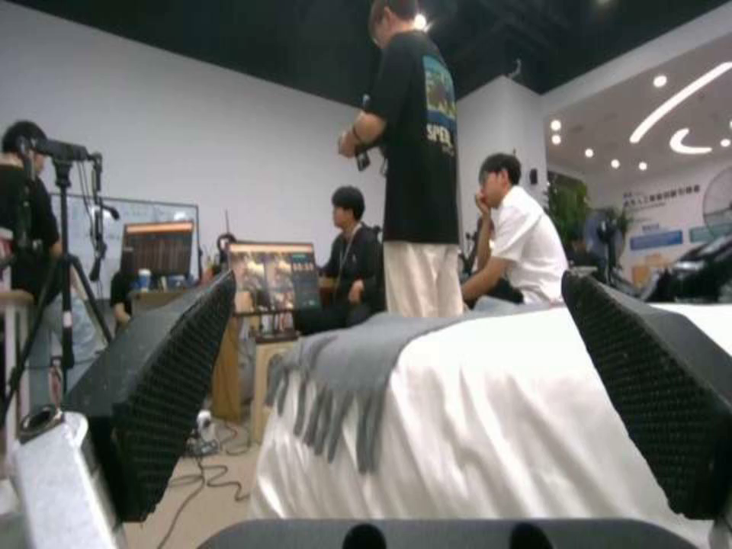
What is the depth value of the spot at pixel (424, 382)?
47 centimeters
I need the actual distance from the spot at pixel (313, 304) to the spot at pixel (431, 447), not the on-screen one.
183 centimeters
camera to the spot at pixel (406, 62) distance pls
134 centimeters
